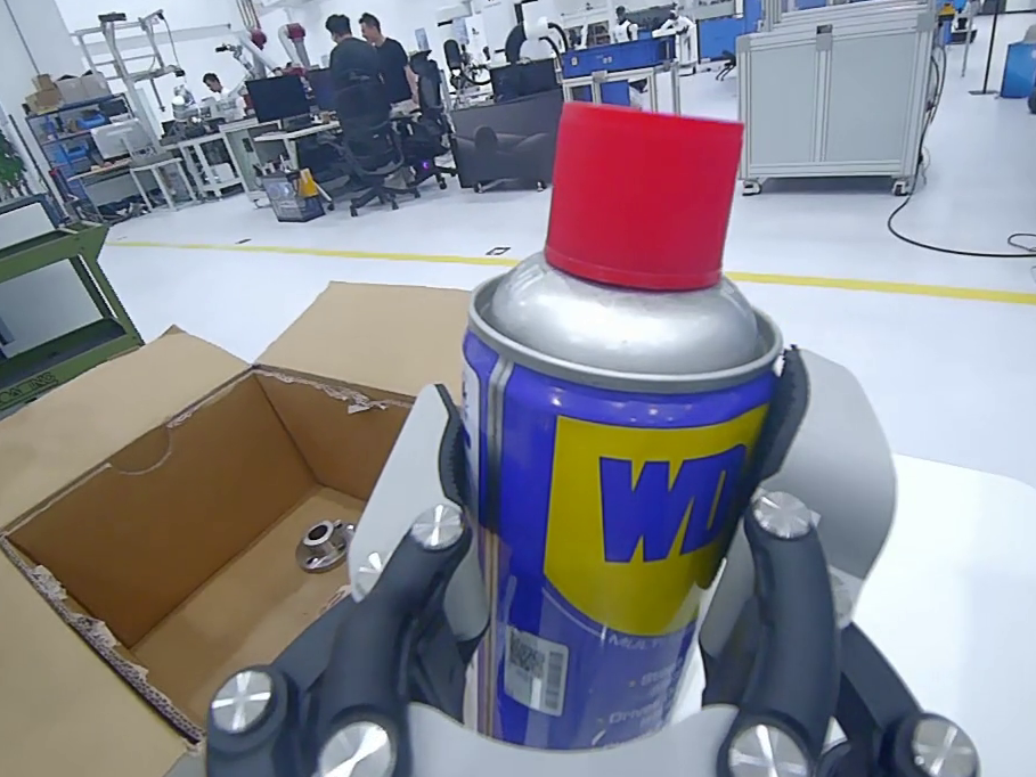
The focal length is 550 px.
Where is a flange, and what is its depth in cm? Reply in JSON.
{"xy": [323, 545], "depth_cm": 49.6}
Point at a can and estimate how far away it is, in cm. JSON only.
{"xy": [625, 325], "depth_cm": 8.8}
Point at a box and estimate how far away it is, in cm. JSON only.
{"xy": [48, 700], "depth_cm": 24.7}
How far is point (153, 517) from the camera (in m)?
0.46
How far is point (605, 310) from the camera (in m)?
0.09
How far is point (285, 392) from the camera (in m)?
0.51
